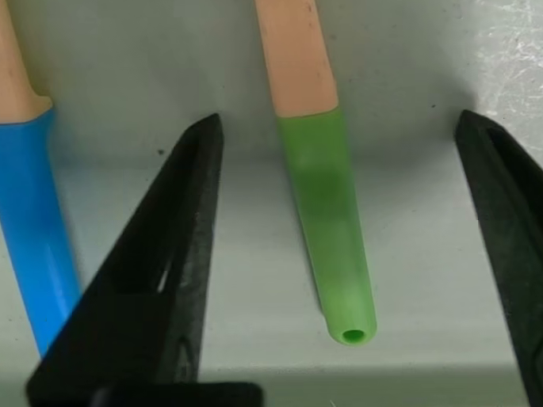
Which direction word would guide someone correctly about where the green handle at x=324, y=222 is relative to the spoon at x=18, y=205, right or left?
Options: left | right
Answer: right
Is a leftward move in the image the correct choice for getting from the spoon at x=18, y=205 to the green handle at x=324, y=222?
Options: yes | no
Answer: no
